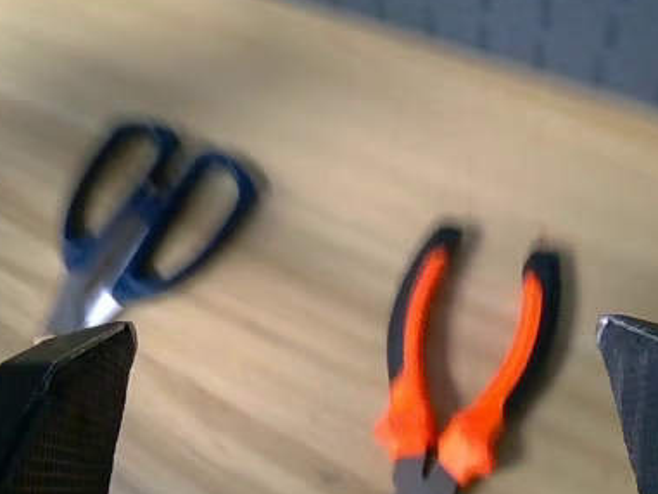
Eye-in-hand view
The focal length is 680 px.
the spot at pixel (113,291) distance from viewpoint (cm) = 28.2
distance from camera to the pliers at (470,441) (cm) = 22.9
the spot at pixel (448,158) camera range (cm) = 28.4
